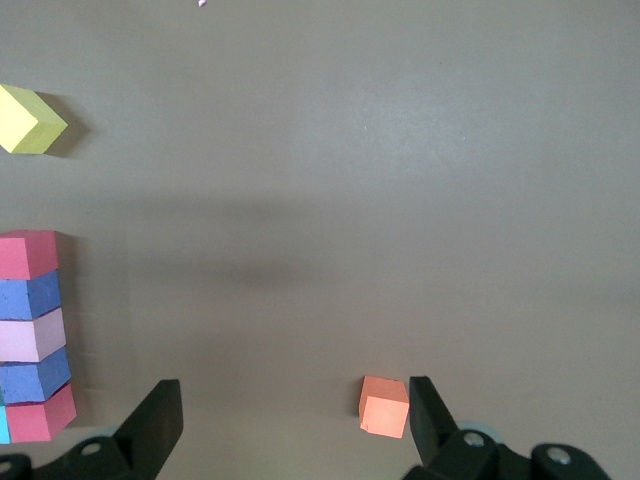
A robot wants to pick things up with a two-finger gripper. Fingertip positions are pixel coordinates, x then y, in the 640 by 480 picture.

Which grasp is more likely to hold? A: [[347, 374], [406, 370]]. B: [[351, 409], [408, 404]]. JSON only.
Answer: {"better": "B", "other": "misses"}

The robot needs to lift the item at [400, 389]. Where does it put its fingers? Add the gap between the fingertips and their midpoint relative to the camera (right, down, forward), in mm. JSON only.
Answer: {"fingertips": [[354, 400], [408, 408]], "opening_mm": 83, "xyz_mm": [90, 248, 586]}

